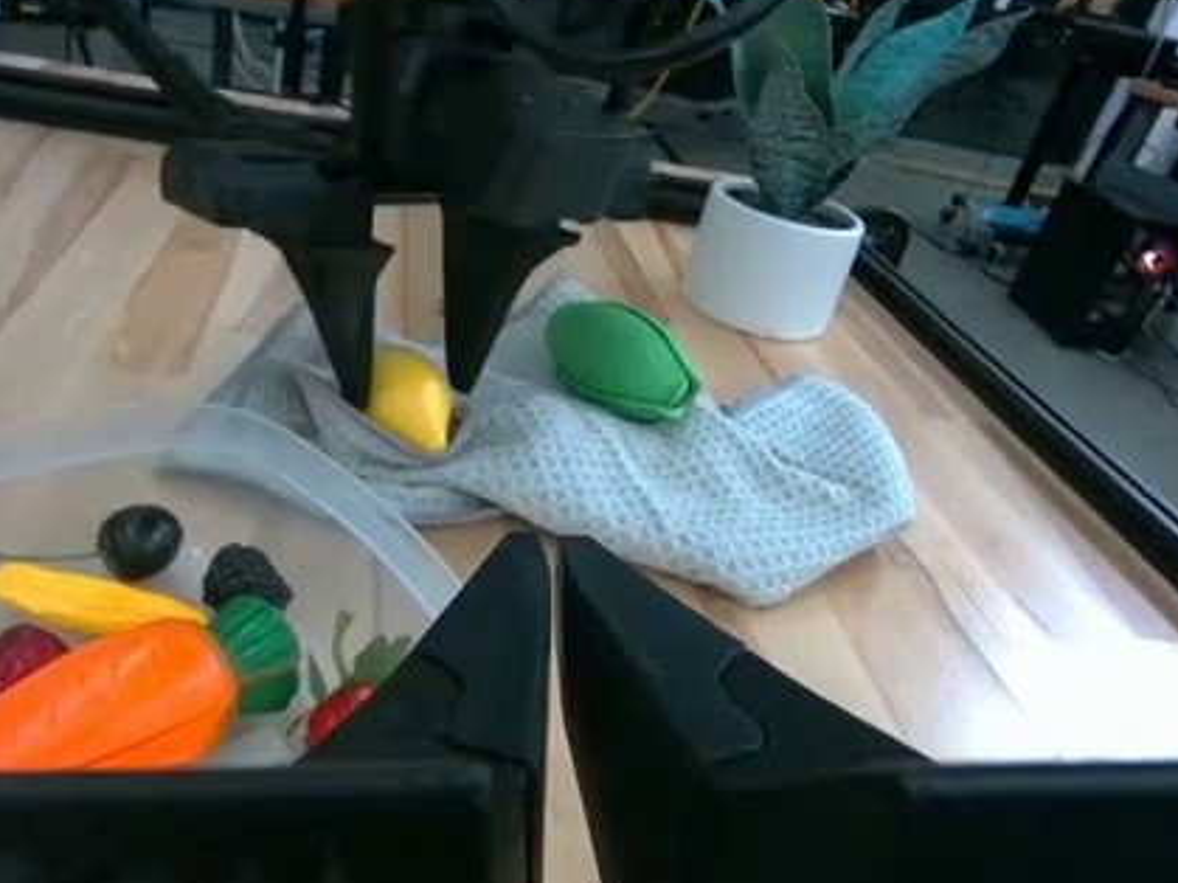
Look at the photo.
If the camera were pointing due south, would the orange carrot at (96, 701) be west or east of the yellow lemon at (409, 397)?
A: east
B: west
A
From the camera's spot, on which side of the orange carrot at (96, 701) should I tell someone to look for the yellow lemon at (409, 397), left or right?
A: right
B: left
A
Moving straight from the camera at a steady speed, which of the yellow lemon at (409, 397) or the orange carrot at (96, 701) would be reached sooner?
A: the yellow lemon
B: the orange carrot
B
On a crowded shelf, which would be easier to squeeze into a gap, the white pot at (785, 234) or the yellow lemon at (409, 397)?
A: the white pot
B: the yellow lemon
B
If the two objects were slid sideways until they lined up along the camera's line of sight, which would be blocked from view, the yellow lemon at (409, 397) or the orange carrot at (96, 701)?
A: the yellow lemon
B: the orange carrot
A
